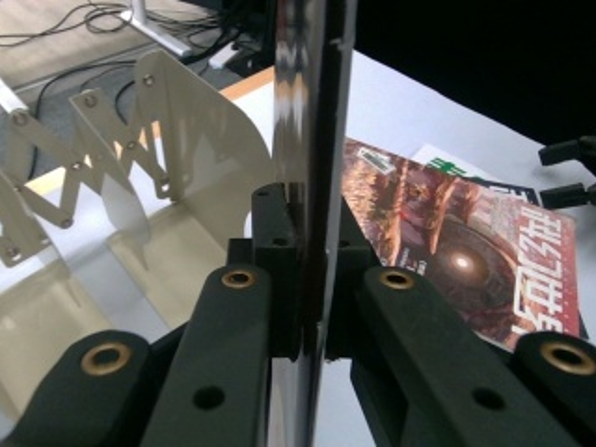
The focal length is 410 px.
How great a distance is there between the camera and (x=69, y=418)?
0.05m

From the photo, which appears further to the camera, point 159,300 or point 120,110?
point 120,110

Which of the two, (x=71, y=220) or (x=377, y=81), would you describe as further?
(x=377, y=81)

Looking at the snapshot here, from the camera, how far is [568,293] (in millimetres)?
381

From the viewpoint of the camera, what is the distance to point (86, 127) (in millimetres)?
277

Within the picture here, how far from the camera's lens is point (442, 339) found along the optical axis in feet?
0.20

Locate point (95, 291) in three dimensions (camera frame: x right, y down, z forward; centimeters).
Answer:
(-17.9, 6.0, 34.4)

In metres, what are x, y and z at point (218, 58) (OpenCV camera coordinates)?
(-0.371, -0.771, 1.860)

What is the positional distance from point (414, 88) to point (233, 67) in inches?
54.00

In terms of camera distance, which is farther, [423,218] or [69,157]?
[423,218]

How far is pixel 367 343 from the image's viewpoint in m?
0.08

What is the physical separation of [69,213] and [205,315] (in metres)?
0.33

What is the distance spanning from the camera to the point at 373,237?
38.9 centimetres

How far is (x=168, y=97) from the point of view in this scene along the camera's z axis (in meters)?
0.33

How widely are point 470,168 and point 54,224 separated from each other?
17.98 inches

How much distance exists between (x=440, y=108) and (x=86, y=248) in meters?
0.51

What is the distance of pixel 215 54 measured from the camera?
188.5 cm

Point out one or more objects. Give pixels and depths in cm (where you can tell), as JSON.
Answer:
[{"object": "rack", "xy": [107, 187], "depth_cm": 33.0}, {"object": "held magazine", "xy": [311, 140]}]
